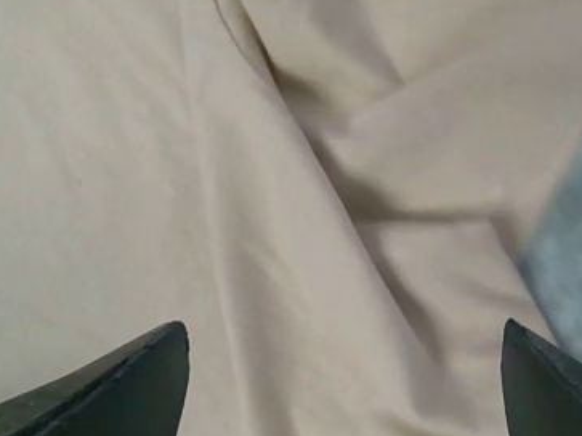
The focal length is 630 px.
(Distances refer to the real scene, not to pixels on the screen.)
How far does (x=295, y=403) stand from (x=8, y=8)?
0.739 ft

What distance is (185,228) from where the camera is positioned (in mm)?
293

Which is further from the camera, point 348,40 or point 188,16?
point 188,16

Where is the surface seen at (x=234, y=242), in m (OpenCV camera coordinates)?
(-0.024, 0.011, 0.285)

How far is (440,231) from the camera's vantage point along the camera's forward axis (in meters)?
0.25

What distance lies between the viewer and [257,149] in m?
0.28

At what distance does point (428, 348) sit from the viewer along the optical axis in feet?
0.84

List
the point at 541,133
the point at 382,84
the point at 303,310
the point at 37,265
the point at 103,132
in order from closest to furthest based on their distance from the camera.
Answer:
the point at 541,133, the point at 382,84, the point at 303,310, the point at 103,132, the point at 37,265

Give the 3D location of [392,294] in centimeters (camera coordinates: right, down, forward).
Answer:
(4.3, 3.2, 26.1)

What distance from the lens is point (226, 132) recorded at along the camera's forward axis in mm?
280

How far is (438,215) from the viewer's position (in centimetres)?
25.0

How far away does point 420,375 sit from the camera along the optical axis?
26.0 centimetres

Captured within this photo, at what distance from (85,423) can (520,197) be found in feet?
0.62

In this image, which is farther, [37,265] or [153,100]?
[37,265]

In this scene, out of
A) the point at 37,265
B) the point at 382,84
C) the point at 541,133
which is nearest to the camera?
the point at 541,133

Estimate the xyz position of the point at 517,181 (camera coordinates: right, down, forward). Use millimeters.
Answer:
(87, -14, 237)

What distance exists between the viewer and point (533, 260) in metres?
0.24

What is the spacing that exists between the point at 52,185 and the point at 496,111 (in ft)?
0.69

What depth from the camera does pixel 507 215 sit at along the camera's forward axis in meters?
0.24

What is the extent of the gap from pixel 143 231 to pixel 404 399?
14.2 centimetres

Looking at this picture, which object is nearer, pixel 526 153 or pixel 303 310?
pixel 526 153

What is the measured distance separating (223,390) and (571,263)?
166 mm

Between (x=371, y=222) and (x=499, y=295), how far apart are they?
0.06 metres
